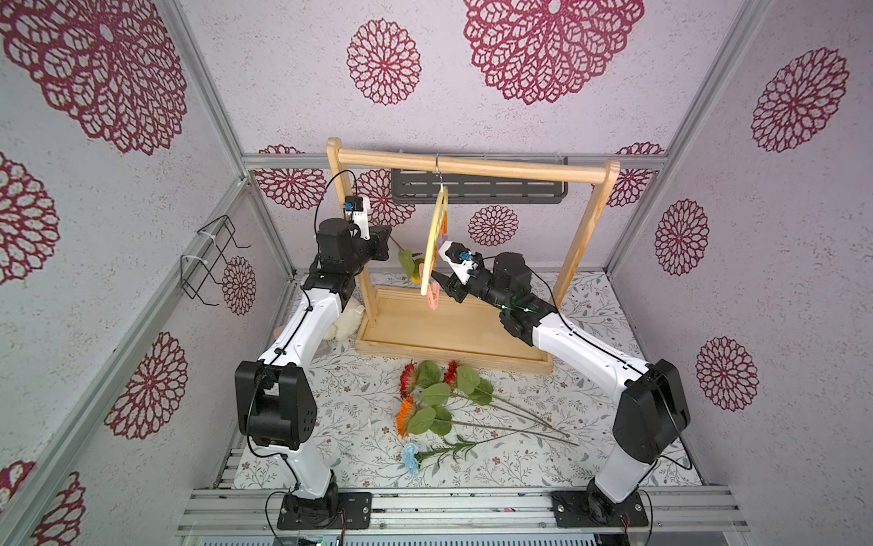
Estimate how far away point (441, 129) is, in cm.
90.0
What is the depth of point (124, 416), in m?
0.61
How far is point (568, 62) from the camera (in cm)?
78.5
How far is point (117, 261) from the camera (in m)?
0.60
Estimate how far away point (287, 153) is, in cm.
94.6
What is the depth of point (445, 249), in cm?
64.3
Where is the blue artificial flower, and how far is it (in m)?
(411, 456), 0.788 m
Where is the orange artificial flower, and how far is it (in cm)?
(412, 419), 81.8 cm
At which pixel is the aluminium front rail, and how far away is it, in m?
(673, 509), 0.775 m
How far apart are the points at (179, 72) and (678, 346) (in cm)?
140.3
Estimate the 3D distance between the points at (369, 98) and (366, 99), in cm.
0.7
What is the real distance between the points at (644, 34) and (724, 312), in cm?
65.4
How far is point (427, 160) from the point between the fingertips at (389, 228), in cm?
23.6
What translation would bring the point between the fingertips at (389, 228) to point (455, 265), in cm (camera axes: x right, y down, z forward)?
15.0, 11.1, -18.3
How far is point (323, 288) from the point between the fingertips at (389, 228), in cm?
28.1
